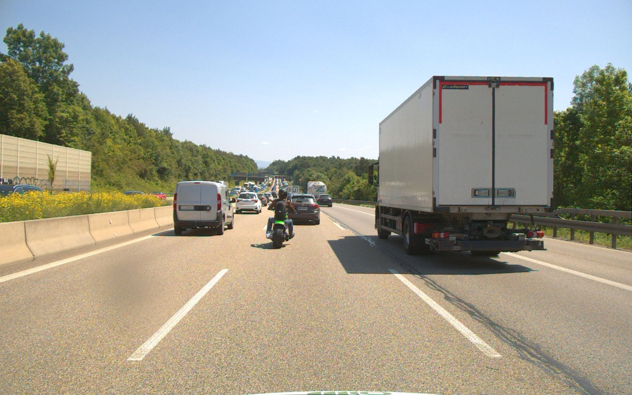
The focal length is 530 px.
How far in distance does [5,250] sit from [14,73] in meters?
53.2

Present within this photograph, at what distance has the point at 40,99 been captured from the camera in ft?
195

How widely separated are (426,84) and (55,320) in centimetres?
776

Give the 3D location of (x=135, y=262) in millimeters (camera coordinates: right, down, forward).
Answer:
(-4077, 1436, 11661)

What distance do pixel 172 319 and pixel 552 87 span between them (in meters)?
8.07

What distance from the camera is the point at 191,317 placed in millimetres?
6581

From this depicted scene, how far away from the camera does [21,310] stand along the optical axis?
691 centimetres

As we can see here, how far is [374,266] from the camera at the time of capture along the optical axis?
1162 centimetres

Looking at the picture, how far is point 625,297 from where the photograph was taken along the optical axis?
326 inches

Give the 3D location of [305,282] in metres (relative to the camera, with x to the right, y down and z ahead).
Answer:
(-0.26, 1.48, 9.33)

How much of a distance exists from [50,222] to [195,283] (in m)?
5.74

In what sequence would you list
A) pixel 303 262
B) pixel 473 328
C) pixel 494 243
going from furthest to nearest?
pixel 303 262
pixel 494 243
pixel 473 328

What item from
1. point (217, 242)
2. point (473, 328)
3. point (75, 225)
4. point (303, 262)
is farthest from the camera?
point (217, 242)

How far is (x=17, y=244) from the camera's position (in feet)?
36.9

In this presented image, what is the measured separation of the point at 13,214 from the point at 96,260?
2556 mm

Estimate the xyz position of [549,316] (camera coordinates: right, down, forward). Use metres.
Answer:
(2.98, 1.52, 6.93)

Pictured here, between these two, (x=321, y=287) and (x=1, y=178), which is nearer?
(x=321, y=287)

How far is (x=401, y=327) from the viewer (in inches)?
245

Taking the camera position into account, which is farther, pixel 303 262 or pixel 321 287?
pixel 303 262

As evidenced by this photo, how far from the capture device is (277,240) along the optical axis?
14222 mm

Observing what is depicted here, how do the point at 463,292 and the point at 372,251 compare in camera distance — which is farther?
the point at 372,251

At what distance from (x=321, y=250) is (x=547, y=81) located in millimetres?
7068

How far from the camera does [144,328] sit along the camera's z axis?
20.1 ft
